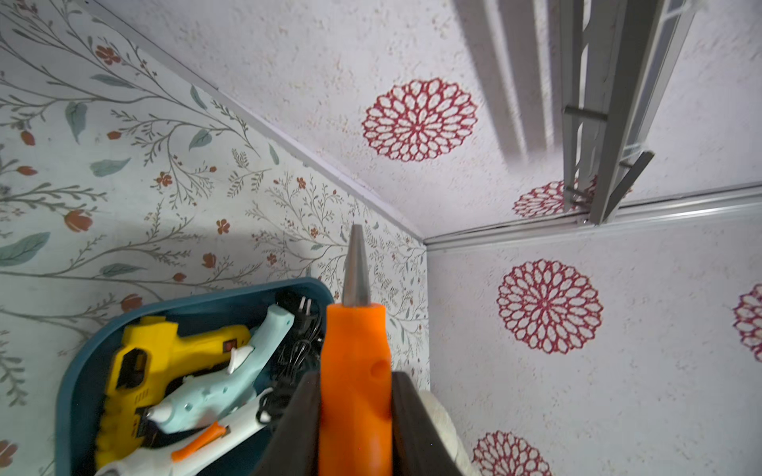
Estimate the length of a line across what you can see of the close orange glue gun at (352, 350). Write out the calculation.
True size ≈ 2.1 cm
Edges: (322, 350), (390, 350)
Apparent size = 390 - 322 = 68 px
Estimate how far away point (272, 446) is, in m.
0.062
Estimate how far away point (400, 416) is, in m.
0.069
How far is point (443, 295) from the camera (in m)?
0.809
